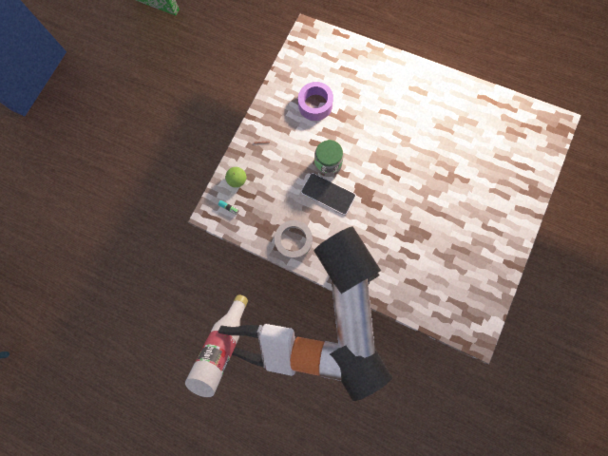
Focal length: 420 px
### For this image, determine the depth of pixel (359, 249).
around 0.76 meters

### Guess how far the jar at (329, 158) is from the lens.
around 1.22 meters

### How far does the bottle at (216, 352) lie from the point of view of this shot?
around 0.83 meters

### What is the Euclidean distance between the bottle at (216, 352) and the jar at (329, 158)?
around 0.65 meters

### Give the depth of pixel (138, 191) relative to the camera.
around 1.96 meters

